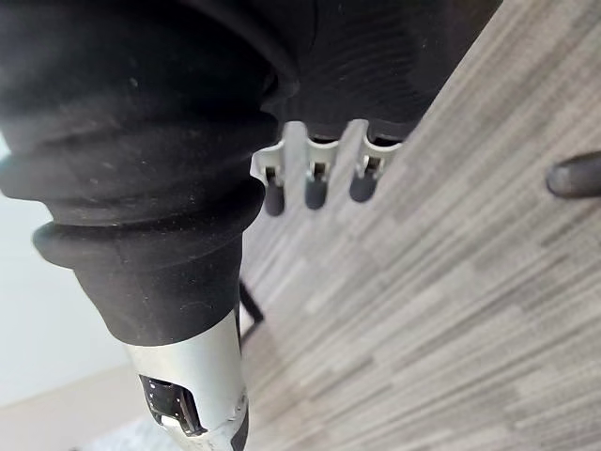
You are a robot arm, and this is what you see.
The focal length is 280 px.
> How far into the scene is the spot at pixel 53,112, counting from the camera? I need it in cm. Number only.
4.0
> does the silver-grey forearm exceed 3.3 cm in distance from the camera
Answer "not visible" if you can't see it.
yep
